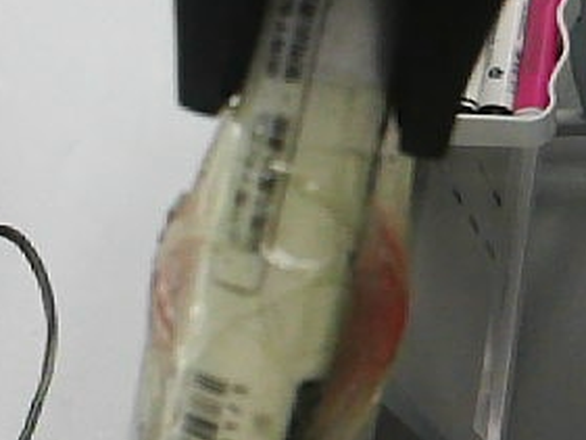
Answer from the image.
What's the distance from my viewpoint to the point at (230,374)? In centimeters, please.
I'd estimate 10 cm.
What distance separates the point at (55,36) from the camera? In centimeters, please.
I'd say 30 cm.
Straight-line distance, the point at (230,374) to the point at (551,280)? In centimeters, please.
I get 113 cm.
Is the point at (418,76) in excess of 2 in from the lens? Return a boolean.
True
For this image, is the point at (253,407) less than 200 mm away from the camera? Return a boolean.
True
